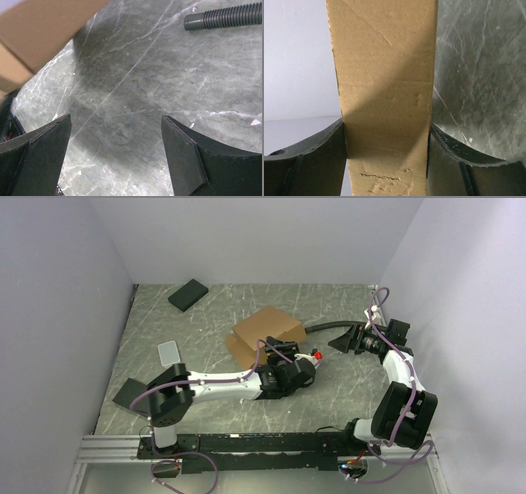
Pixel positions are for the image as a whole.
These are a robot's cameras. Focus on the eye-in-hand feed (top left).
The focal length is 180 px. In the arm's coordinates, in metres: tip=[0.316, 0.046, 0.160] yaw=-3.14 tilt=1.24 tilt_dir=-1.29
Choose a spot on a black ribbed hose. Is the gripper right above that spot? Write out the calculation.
Black ribbed hose: pixel (241, 16)
Going straight down, the gripper lands at: (183, 131)
Error right in the image ≈ 0.096 m
Error up in the image ≈ 0.139 m
Image right, in the arm's axes = (cos(yaw), sin(yaw)) = (cos(-3.14), sin(-3.14)) = (-1.000, -0.002)
Image up, in the arm's axes = (-sin(yaw), cos(yaw)) = (0.002, -1.000)
Move = error right × image right + error up × image up = 0.096 × (-1.000, -0.002) + 0.139 × (0.002, -1.000) = (-0.096, -0.139) m
Target = tip + move = (0.316, 0.046) + (-0.096, -0.139) = (0.220, -0.093) m
Length of the move = √((-0.096)² + (-0.139)²) = 0.169 m
Lined up (within 0.02 m)? 0.169 ≥ 0.02, so no
